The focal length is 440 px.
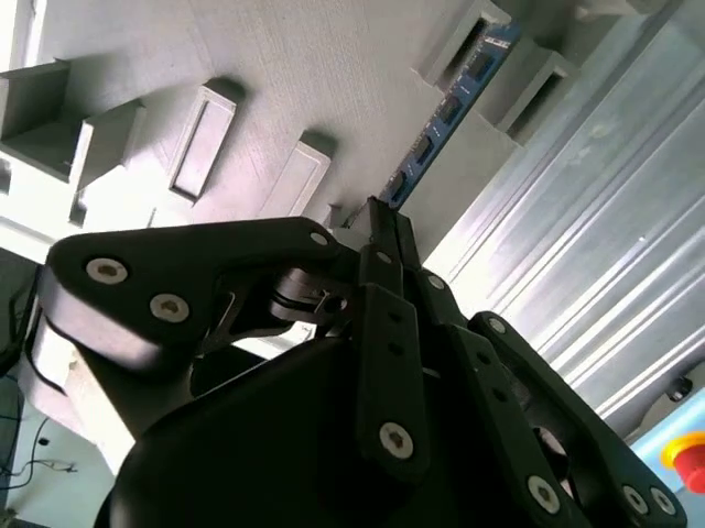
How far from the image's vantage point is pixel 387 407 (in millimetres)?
72

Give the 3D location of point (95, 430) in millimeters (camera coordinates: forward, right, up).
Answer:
(73, -43, -29)

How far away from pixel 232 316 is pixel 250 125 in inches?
5.00

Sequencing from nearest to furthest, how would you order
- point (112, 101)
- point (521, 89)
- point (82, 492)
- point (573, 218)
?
point (521, 89) < point (112, 101) < point (573, 218) < point (82, 492)

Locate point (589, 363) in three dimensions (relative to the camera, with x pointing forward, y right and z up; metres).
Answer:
(0.280, 0.154, -0.067)

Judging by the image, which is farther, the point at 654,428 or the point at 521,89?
the point at 654,428

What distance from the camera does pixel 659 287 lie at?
0.249 meters

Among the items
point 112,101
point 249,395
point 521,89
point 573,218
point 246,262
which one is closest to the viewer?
point 249,395

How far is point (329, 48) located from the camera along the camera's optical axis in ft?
0.604

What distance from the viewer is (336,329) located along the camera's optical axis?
11.5 cm

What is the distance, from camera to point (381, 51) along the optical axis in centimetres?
18.4

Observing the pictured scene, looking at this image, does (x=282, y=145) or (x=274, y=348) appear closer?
(x=282, y=145)

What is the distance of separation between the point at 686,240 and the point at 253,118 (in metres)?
0.235

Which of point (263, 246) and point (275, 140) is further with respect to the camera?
point (275, 140)

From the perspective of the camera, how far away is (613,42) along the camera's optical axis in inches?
7.31

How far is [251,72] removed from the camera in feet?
0.622

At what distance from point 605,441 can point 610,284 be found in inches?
7.16

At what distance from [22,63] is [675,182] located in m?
0.319

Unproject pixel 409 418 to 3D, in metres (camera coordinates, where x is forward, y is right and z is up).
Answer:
(0.072, 0.010, -0.026)

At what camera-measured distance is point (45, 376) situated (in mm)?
81

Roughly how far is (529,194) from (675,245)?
9.1cm

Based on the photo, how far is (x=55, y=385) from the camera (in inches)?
3.24

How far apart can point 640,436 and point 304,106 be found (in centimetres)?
28.5
